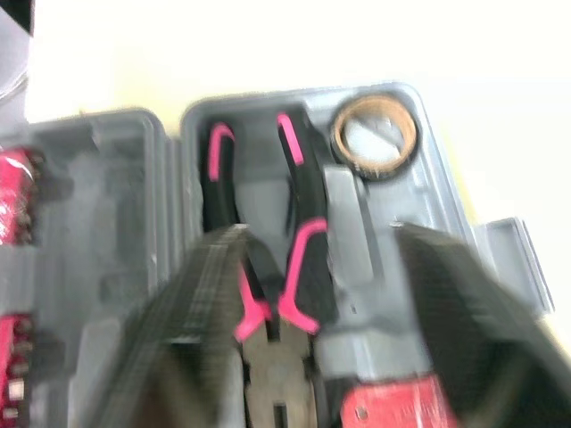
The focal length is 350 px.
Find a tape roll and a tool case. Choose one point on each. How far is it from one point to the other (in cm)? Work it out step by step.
Tape roll: pixel (384, 106), depth ~ 15.9 cm
Tool case: pixel (118, 209), depth ~ 15.2 cm
Difference across the image ~ 12.7 cm
Depth difference = 15.9 - 15.2 = 0.7 cm
Straight-line distance = sqrt(difference across the image**2 + depth difference**2) = sqrt(12.7**2 + 0.7**2) = 12.7 cm
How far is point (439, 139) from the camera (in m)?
0.153
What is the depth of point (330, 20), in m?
0.191
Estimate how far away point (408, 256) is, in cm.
9.4
